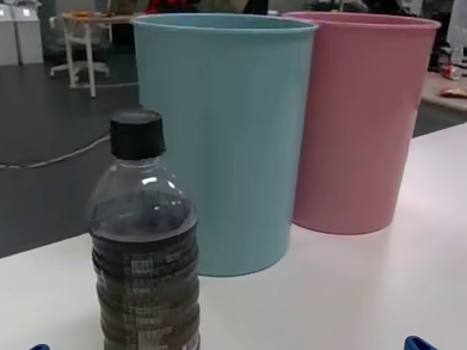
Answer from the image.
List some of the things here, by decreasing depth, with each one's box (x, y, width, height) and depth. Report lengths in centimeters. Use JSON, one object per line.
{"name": "white trash bin", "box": [12, 6, 31, 59], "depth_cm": 572.9}
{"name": "pink trash bin", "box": [289, 12, 149, 222], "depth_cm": 44.3}
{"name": "light blue trash bin", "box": [134, 13, 181, 263], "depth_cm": 36.2}

